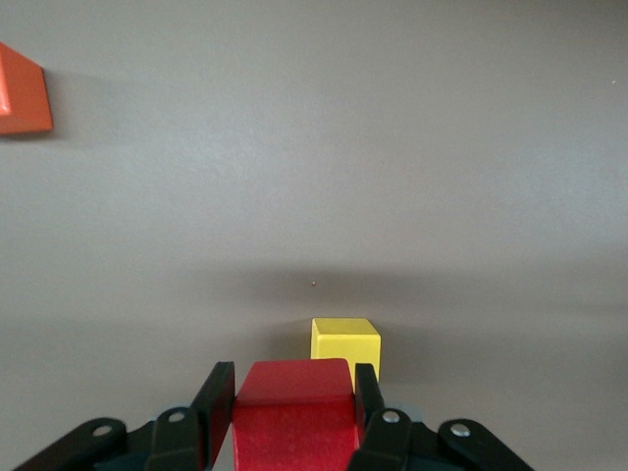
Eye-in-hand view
**Say the depth of the red block seen at 292,410. Measure in inches. Just the number.**
5.9

**Give the depth of the spot at pixel 473,413 relative to the camera. Measure in inches. Just the number.**
14.1

**Need depth of the yellow cube seen at 345,345 from the camera. Measure in inches. Just the number.**
11.4

**What is the distance between the camera and the spot at pixel 267,249 (inches)? Just the number.**
12.8

